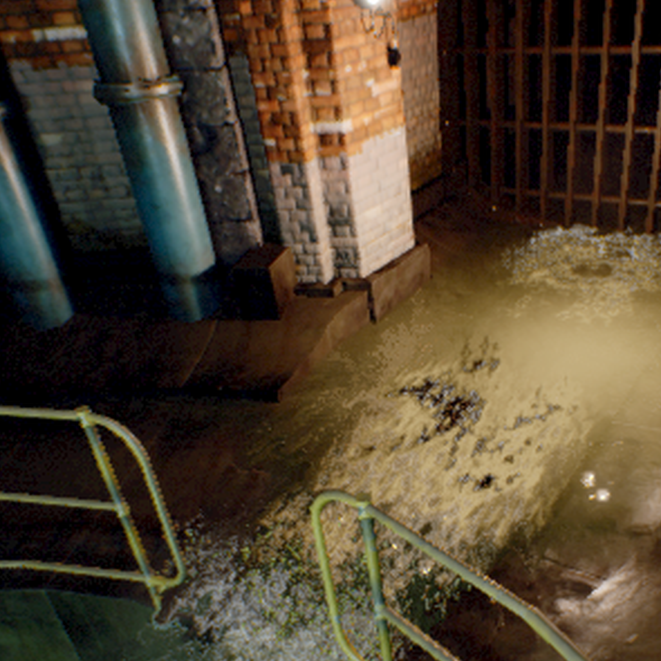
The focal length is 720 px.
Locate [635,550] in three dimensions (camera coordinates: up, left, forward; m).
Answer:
(-1.18, -1.63, 3.53)

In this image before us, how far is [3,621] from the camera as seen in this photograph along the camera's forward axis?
13.6 ft

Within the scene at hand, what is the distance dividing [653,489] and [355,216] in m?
3.38

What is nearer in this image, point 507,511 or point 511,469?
point 507,511

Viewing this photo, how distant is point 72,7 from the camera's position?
20.0 ft

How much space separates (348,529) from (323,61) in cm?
351

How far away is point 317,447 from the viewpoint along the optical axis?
16.3ft

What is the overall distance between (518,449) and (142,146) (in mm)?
3546

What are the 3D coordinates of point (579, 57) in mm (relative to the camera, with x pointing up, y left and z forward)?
(2679, -2525, 7374)

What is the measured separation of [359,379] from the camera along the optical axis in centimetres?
573

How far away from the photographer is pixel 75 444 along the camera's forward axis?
5.31m

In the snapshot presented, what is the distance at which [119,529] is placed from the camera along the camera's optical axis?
4.36 metres

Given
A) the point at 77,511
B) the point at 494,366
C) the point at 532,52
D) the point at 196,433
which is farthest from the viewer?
the point at 532,52

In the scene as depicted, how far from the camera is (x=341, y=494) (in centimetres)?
243

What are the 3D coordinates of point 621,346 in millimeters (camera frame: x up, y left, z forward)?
(-146, -2518, 5940)

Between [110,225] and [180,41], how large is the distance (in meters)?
1.74

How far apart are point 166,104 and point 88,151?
111 cm

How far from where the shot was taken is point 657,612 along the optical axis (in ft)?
10.3

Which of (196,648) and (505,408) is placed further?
(505,408)

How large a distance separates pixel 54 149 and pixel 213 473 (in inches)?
131

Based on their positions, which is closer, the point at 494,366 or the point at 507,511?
the point at 507,511

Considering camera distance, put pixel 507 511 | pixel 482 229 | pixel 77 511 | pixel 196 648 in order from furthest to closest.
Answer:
1. pixel 482 229
2. pixel 77 511
3. pixel 507 511
4. pixel 196 648

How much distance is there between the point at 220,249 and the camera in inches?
256
